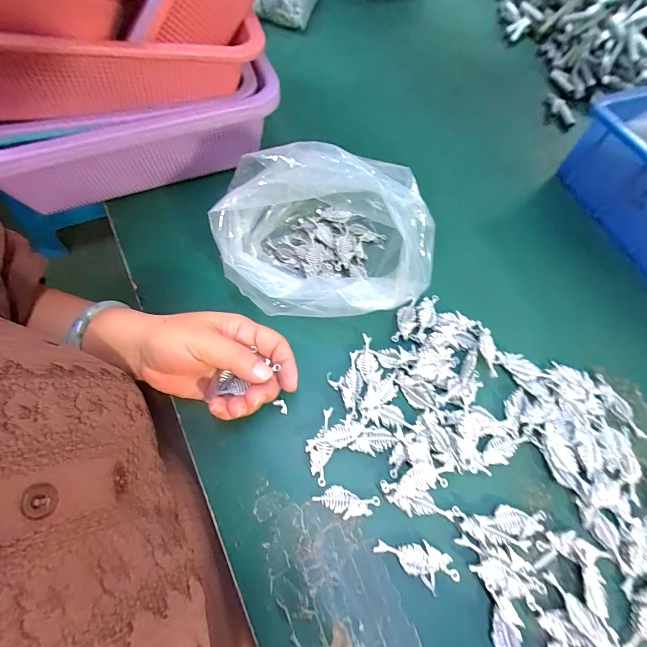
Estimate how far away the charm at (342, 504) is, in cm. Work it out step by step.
Edge pixels: (313, 496), (372, 513)
Physical size ≈ 4.6 cm
Apparent size = √((372 − 313)² + (513 − 496)²) = 61 px
Focal length ≈ 340 px
Distance = focal length × physical size ÷ apparent size = 340 × 4.6 ÷ 61 = 25.6 cm
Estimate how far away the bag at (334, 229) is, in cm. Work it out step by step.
Edge pixels: (210, 229), (435, 229)
Physical size ≈ 19.0 cm
Apparent size = 435 − 210 = 225 px
Distance = focal length × physical size ÷ apparent size = 340 × 19.0 ÷ 225 = 28.7 cm
